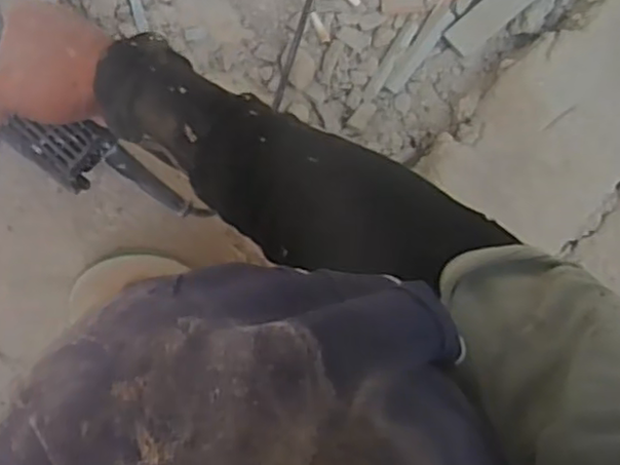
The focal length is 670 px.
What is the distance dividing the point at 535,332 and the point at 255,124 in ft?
0.574

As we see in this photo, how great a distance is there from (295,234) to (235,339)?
206 millimetres

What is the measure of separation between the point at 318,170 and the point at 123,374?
0.714 feet

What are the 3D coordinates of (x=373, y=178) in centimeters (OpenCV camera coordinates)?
(3.2, -3.1, 36.7)

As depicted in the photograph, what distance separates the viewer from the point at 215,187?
1.231 feet

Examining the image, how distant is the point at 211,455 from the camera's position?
0.147 metres

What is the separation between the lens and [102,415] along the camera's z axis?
15.4 centimetres

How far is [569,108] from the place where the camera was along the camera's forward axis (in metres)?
0.595

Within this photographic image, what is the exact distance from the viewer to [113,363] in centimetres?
16.3

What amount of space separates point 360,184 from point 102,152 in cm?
17.6

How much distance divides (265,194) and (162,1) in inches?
11.07

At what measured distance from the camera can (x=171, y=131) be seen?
0.371 metres

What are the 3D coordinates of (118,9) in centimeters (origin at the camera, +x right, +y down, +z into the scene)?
(-16.7, -19.3, 54.7)

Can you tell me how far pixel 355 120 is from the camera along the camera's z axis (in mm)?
613

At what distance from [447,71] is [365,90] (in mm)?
79

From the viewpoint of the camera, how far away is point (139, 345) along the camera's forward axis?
0.167 meters

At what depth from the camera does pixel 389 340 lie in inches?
7.50

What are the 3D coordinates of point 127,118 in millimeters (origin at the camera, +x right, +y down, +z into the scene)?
(-106, -66, 373)
